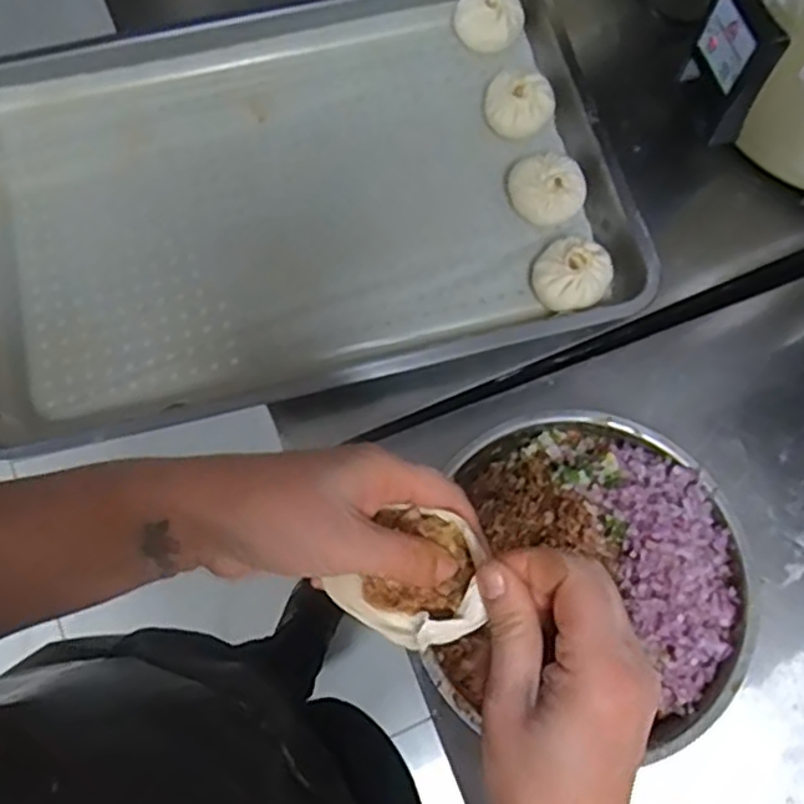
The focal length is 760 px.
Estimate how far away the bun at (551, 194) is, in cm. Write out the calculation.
Edge pixels: (506, 189), (587, 189)
Physical span ≈ 7.5 cm
Span in the image = 587 − 506 = 81 px
Distance from the camera = focal length × physical span / span in the image = 760 × 7.5 / 81 = 70.4 cm
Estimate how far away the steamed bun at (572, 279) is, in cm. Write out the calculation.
Edge pixels: (529, 274), (613, 274)
Physical span ≈ 7.4 cm
Span in the image = 613 − 529 = 84 px
Distance from the camera = focal length × physical span / span in the image = 760 × 7.4 / 84 = 67.0 cm
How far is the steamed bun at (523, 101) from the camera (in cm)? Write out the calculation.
Edge pixels: (483, 105), (555, 105)
Physical span ≈ 6.9 cm
Span in the image = 555 − 483 = 72 px
Distance from the camera = focal length × physical span / span in the image = 760 × 6.9 / 72 = 72.8 cm
